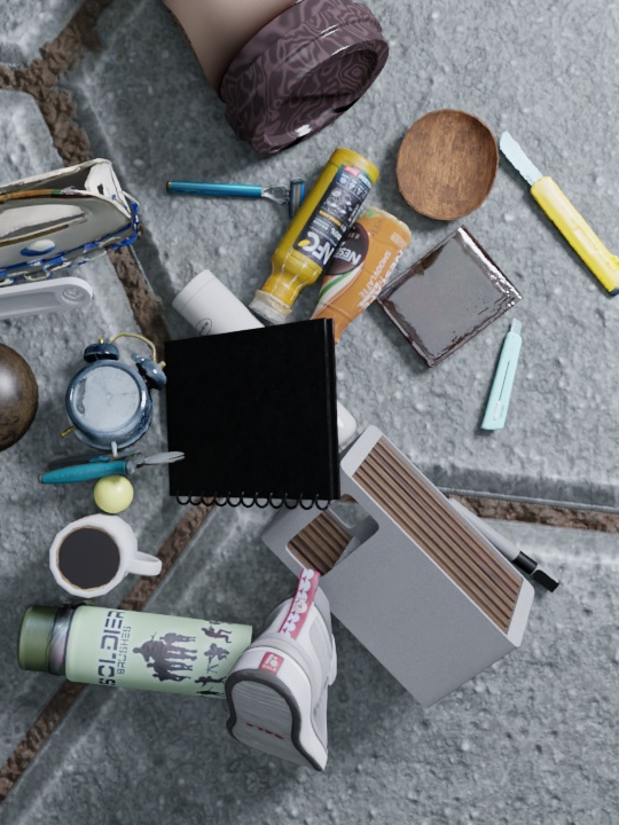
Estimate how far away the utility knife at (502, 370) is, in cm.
108.5
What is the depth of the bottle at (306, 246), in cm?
106.9
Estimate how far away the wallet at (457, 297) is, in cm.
108.0
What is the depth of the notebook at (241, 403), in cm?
100.4
